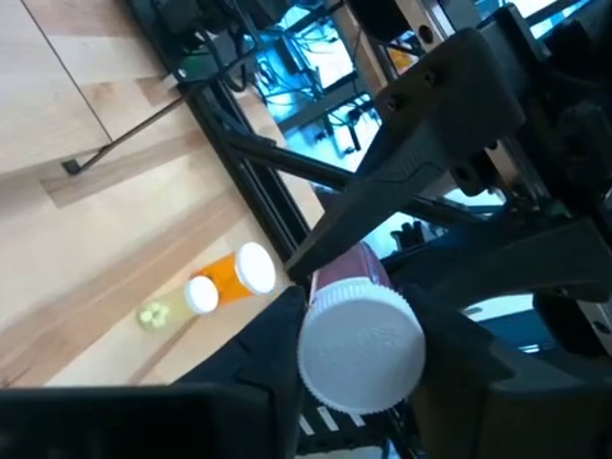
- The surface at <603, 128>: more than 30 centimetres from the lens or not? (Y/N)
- N
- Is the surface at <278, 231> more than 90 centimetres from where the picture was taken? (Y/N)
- N
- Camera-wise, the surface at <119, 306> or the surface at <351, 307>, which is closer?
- the surface at <351, 307>
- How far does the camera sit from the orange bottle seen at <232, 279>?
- 33.9 centimetres
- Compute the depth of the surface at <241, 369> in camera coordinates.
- 6.4 centimetres
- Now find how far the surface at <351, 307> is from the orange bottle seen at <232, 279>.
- 27.1 centimetres
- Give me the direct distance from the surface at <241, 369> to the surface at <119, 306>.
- 27.3 centimetres
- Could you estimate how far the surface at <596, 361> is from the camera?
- 15.6 centimetres
